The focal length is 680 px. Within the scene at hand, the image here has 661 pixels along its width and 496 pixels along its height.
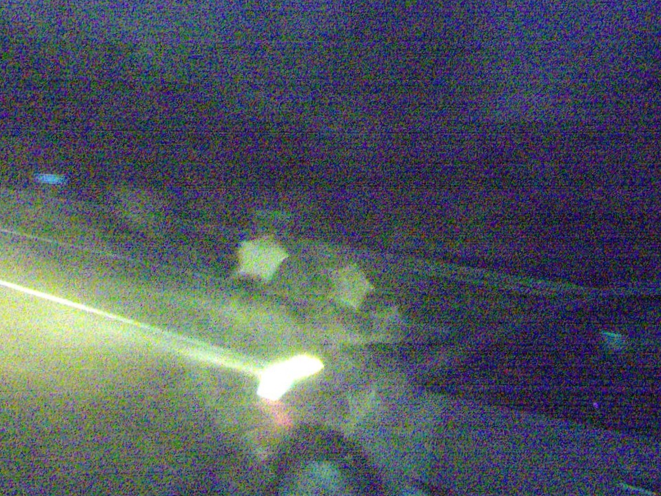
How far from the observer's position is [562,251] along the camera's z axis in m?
17.4

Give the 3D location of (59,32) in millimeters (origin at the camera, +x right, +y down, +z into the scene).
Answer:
(-12824, -10026, 34739)

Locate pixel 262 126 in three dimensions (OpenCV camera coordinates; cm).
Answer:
(-246, -440, 2609)

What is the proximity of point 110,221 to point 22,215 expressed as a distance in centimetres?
296

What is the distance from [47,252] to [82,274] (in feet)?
9.78

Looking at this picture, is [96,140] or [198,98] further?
[96,140]

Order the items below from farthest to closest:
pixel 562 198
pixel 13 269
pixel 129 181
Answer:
pixel 129 181 > pixel 562 198 > pixel 13 269

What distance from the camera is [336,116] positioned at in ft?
74.4

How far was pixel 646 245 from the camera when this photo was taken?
17661 millimetres

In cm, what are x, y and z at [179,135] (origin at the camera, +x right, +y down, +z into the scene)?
(-615, -455, 2950)

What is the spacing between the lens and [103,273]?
12.1 m

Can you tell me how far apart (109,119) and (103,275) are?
22548 mm

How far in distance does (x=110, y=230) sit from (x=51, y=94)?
1771cm

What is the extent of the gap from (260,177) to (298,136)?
2.27 meters

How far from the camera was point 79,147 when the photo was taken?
31429 millimetres

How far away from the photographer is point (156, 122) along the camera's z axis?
29.3 m

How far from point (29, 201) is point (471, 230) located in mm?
14672

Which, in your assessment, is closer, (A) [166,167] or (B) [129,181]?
(B) [129,181]

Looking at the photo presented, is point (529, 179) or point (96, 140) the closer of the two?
point (529, 179)

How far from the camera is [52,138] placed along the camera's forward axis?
3160cm

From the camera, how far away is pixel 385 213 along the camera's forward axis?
21.2 meters

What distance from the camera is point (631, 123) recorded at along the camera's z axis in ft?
53.6

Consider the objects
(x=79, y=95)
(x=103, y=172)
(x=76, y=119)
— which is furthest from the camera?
(x=79, y=95)
